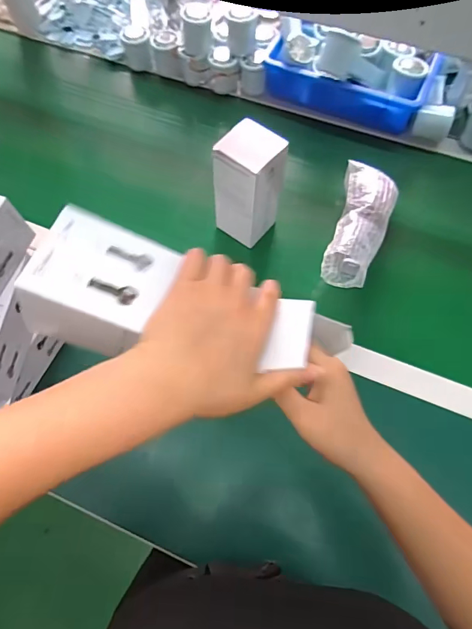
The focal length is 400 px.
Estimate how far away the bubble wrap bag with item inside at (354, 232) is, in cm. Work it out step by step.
Edge pixels: (375, 168), (343, 288)
Actual span ≈ 18.8 cm
Span in pixels = √((375 − 343)² + (288 − 168)²) = 124 px
Distance from the camera = focal length × actual span ÷ span in pixels = 400 × 18.8 ÷ 124 = 60.6 cm
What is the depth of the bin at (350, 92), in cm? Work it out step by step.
Edge pixels: (265, 73), (431, 92)
Actual span ≈ 30.7 cm
Span in pixels = √((431 − 265)² + (92 − 73)²) = 167 px
Distance from the camera = focal length × actual span ÷ span in pixels = 400 × 30.7 ÷ 167 = 73.5 cm
